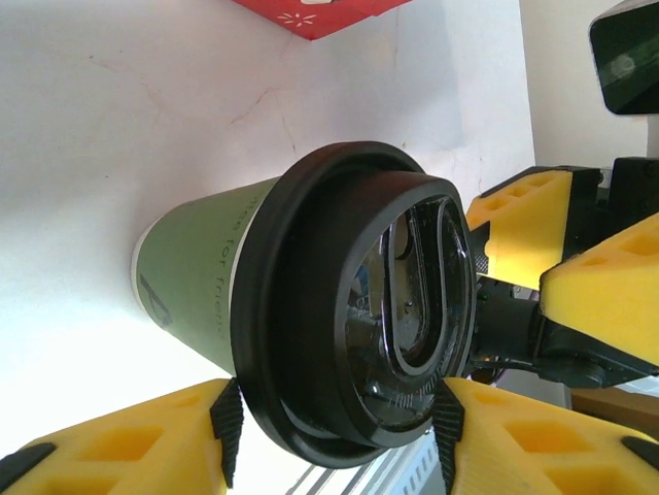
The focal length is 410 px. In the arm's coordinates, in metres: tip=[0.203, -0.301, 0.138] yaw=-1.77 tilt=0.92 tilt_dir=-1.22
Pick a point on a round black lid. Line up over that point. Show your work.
Round black lid: at (350, 310)
Going straight down, the gripper lands at: (336, 397)
Error right in the picture ~ 0.004 m
Error up in the picture ~ 0.020 m
Picture right, in the arm's axes = (cos(yaw), sin(yaw)) = (cos(-1.77), sin(-1.77)) = (-0.198, -0.980)
Picture up, in the arm's axes = (-sin(yaw), cos(yaw)) = (0.980, -0.198)
Move = error right * picture right + error up * picture up = 0.004 * (-0.198, -0.980) + 0.020 * (0.980, -0.198) = (0.019, -0.008) m
Goal = tip + move = (0.203, -0.301) + (0.019, -0.008) = (0.222, -0.309) m
Length of the move = sqrt(0.019**2 + (-0.008)**2) = 0.021 m
Lined up already (within 0.02 m)? 0.021 >= 0.02, so no
